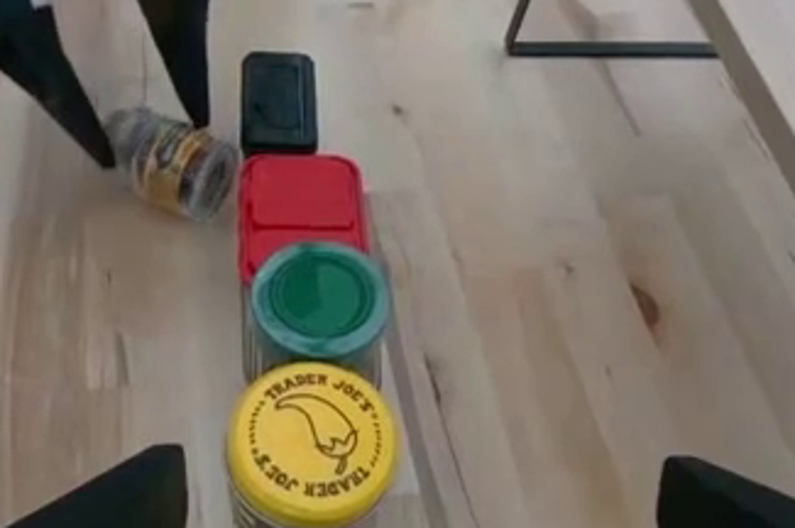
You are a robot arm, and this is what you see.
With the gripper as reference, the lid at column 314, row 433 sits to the left.
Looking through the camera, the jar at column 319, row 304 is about 10 in away.
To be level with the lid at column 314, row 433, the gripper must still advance 4 in.
